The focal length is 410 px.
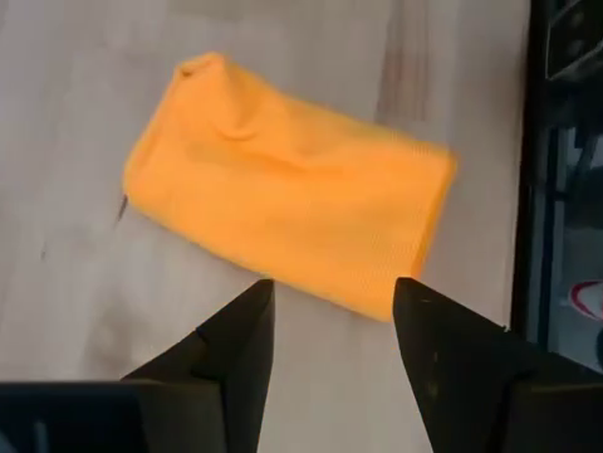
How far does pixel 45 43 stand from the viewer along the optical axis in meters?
0.25

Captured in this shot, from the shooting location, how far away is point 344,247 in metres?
0.21

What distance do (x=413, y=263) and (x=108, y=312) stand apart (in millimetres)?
167

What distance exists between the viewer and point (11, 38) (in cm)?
24.6

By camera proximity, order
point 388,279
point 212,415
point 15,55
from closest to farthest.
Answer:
1. point 212,415
2. point 388,279
3. point 15,55

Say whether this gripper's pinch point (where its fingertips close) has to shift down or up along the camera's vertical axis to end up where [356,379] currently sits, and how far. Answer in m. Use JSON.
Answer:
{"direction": "down", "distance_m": 0.065}

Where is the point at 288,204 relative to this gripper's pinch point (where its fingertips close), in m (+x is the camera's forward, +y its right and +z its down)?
(0.109, -0.015, -0.032)

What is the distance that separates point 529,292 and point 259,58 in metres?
0.22

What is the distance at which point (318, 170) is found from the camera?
0.22 meters

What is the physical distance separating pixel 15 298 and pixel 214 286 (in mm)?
109

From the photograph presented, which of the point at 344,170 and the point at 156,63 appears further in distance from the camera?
the point at 156,63

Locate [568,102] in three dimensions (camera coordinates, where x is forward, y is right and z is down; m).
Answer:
(0.258, 0.168, -0.078)

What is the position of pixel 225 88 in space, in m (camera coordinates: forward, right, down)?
(0.224, -0.042, -0.076)

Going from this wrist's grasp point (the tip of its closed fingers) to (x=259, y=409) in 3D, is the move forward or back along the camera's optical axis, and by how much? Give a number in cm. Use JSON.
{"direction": "back", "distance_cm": 2.5}

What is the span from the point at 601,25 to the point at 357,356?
22.1 centimetres

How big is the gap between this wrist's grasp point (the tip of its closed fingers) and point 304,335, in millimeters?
126

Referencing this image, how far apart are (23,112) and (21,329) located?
12.6 cm

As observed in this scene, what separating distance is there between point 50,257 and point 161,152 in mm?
86

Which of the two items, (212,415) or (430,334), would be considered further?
(430,334)

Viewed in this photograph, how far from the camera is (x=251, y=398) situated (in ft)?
0.25

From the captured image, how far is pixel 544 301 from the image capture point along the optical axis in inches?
9.55

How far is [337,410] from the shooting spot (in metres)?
0.22

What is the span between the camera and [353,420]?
22.2cm

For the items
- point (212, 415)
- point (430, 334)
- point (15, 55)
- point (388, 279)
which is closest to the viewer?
point (212, 415)

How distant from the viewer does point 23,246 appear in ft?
0.74

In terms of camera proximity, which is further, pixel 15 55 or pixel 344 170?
pixel 15 55

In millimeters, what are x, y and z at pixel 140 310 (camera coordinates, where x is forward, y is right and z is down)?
(224, -90, 47)
